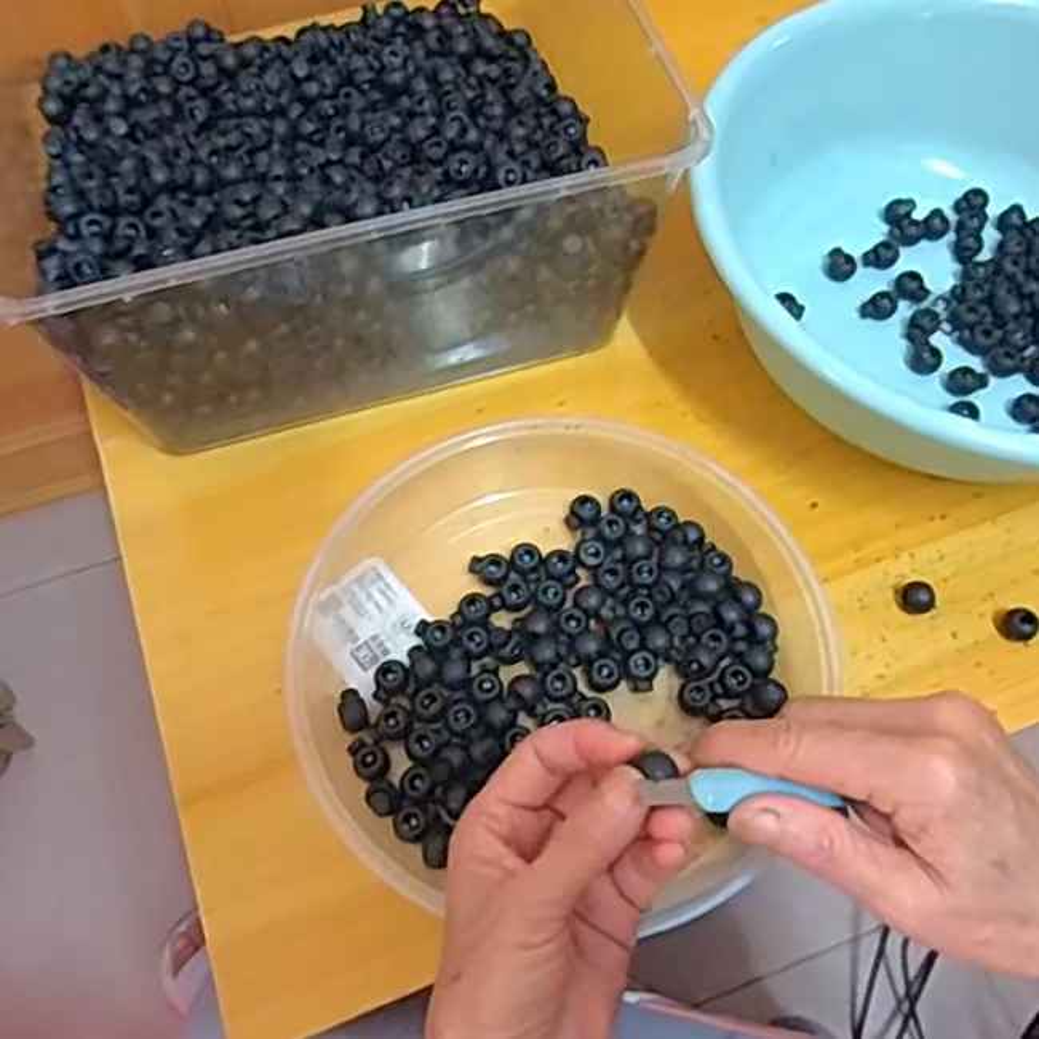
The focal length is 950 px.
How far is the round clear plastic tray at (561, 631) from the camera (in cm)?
42.0
